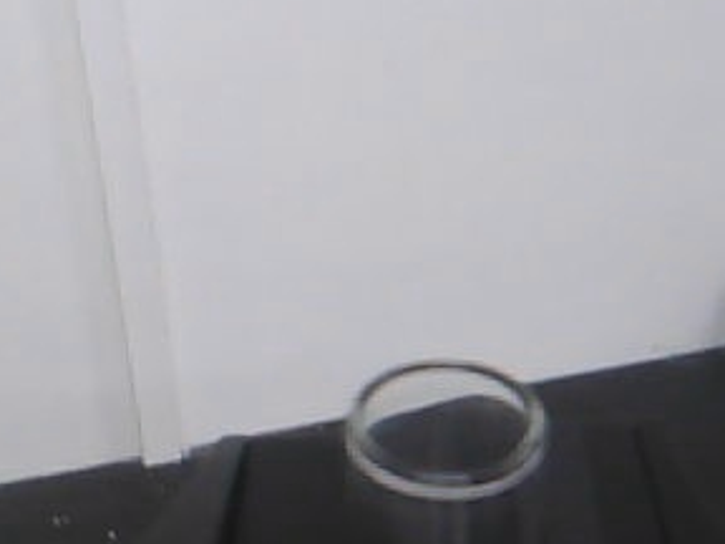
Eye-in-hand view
Question: What's the length of the vector from the point at (303, 343) to the point at (197, 245) in meters?
Answer: That's roughly 0.101 meters.

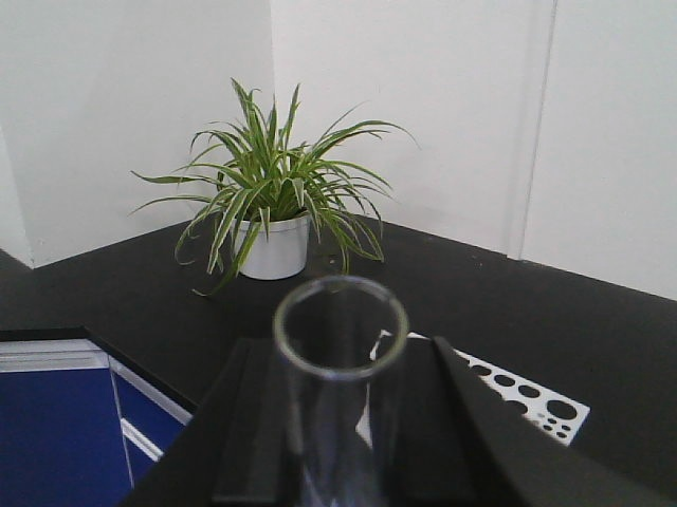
Question: What's the length of the vector from the point at (339, 307) to the point at (233, 185) in meters?
Answer: That's roughly 0.888 meters.

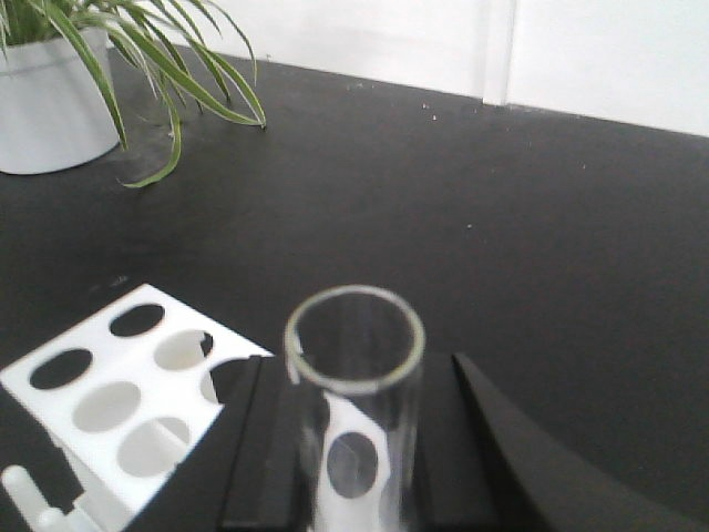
Question: What's the length of the vector from the point at (386, 152) to the point at (669, 274) in meters?
Answer: That's roughly 0.303 meters.

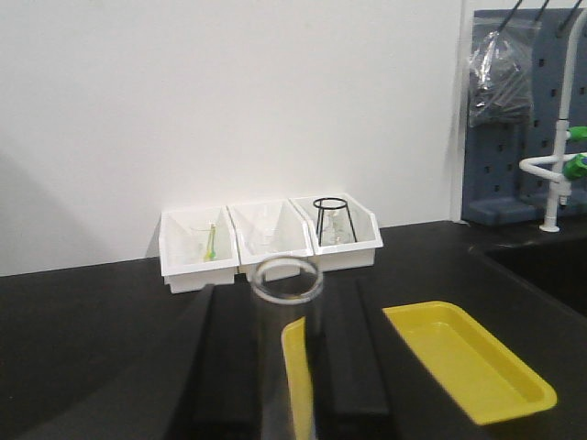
Question: What's the length of the vector from the point at (260, 200) to the point at (465, 39) in meters?
Answer: That's roughly 0.648 meters.

